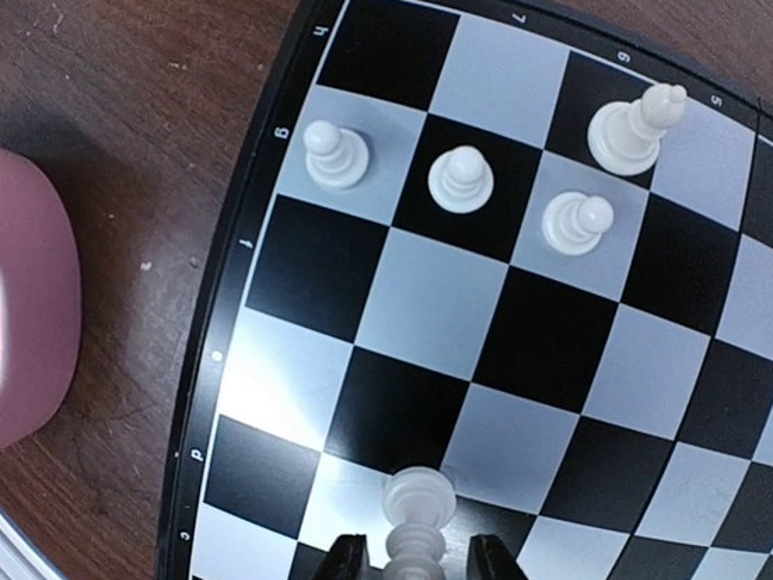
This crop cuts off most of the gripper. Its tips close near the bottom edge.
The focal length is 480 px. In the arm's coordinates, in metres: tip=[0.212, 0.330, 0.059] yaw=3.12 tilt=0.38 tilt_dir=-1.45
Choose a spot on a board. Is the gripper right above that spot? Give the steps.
Board: pixel (632, 406)
Spot straight below the gripper: (418, 558)
Error right in the image ~ 0.057 m
Error up in the image ~ 0.024 m
Image right, in the arm's axes = (cos(yaw), sin(yaw)) = (cos(3.12), sin(3.12)) = (-1.000, 0.022)
Image up, in the arm's axes = (-sin(yaw), cos(yaw)) = (-0.022, -1.000)
Move = error right * image right + error up * image up = 0.057 * (-1.000, 0.022) + 0.024 * (-0.022, -1.000) = (-0.058, -0.023) m
Goal = tip + move = (0.212, 0.330) + (-0.058, -0.023) = (0.154, 0.307) m
Length of the move = sqrt((-0.058)**2 + (-0.023)**2) = 0.062 m
Lined up (within 0.02 m)? 0.062 >= 0.02, so no
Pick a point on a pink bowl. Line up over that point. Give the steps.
Pink bowl: pixel (13, 224)
Spot straight below the gripper: (418, 558)
Error right in the image ~ -0.123 m
Error up in the image ~ 0.080 m
Image right, in the arm's axes = (cos(yaw), sin(yaw)) = (cos(3.12), sin(3.12)) = (-1.000, 0.022)
Image up, in the arm's axes = (-sin(yaw), cos(yaw)) = (-0.022, -1.000)
Move = error right * image right + error up * image up = -0.123 * (-1.000, 0.022) + 0.080 * (-0.022, -1.000) = (0.121, -0.083) m
Goal = tip + move = (0.212, 0.330) + (0.121, -0.083) = (0.333, 0.247) m
Length of the move = sqrt(0.121**2 + (-0.083)**2) = 0.147 m
Lined up before moving (within 0.02 m)? 0.147 >= 0.02, so no
